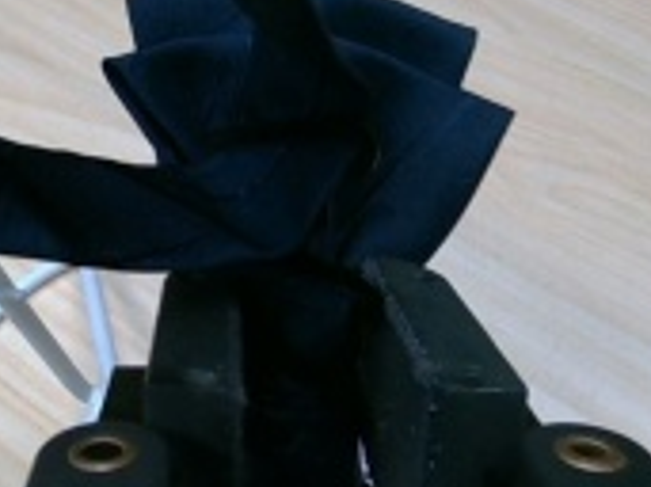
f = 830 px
which of the spot at pixel <473, 268> and the dark navy fabric bow @ <287, 142> does the camera see from farther away

The spot at pixel <473, 268>

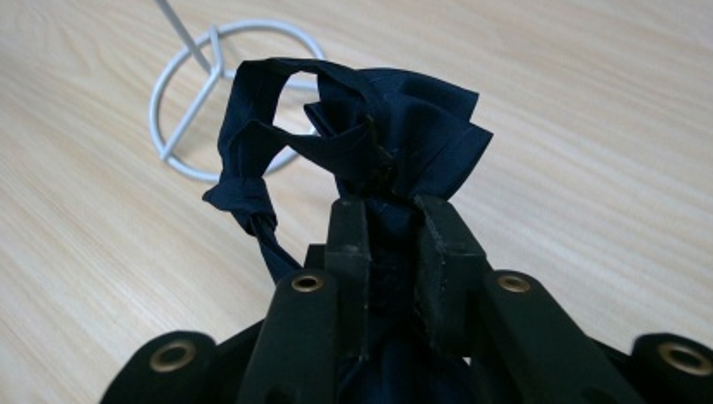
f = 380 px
which of the spot at pixel <26, 42> and the dark navy cloth strap @ <354, 142> does the camera see from farther away

The spot at pixel <26, 42>

